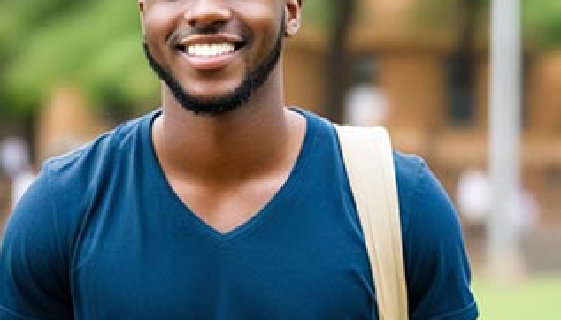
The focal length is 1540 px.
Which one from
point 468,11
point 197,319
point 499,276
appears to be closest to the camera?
point 197,319

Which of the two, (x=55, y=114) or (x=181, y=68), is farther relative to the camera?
(x=55, y=114)

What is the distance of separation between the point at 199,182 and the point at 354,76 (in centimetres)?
4075

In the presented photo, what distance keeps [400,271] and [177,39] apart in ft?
1.93

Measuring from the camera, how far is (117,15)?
93.6 feet

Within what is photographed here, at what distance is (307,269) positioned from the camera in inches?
109

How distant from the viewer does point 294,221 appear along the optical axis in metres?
2.81

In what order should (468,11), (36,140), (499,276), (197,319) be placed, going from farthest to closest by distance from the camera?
(36,140)
(468,11)
(499,276)
(197,319)

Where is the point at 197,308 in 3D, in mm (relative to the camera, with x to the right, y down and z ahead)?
(-148, 265, 2769)

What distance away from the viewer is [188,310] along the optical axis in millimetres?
2767

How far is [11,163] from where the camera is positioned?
114 ft

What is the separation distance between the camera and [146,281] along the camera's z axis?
277cm

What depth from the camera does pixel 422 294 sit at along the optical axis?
2868mm

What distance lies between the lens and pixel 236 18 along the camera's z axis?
2816mm

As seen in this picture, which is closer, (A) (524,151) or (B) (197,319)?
(B) (197,319)

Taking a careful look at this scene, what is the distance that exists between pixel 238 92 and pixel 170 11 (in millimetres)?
195

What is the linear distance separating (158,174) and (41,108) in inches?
1593

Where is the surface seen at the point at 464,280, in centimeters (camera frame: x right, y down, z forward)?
(35, 23, 291)

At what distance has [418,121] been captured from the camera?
43176 millimetres

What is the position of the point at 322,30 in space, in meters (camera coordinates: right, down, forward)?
(1.04, -3.16, 37.68)

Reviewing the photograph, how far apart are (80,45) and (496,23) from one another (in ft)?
29.1

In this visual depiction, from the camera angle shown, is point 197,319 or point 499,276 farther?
point 499,276

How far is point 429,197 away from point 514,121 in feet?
67.0
